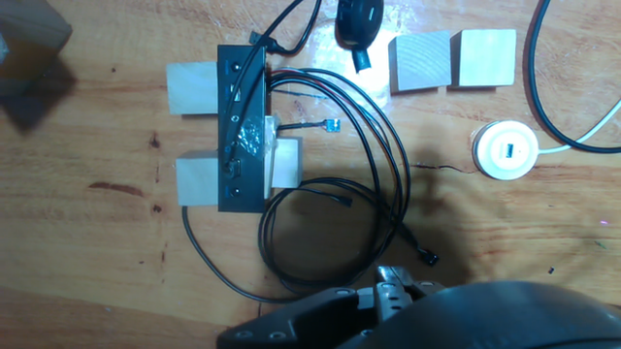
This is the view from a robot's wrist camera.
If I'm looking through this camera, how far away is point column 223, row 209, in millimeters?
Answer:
399 mm
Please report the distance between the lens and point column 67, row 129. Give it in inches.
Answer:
18.9 in
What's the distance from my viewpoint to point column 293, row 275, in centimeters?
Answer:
49.4 cm
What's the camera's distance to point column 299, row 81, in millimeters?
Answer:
457 mm
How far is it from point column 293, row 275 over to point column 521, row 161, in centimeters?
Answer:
26.9 cm
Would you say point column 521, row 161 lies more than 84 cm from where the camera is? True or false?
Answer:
false
